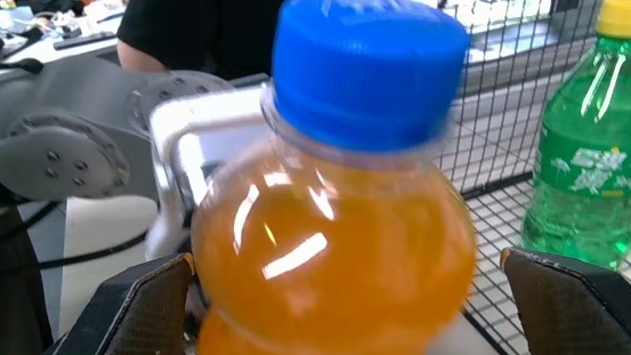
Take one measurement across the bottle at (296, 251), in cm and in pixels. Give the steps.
Real size ≈ 5.5 cm
Opposite edges: (194, 251), (474, 251)
Size in pixels = 474 − 194 = 280 px
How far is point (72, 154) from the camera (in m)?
0.201
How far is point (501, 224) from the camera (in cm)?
33.2
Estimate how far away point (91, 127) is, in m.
0.192
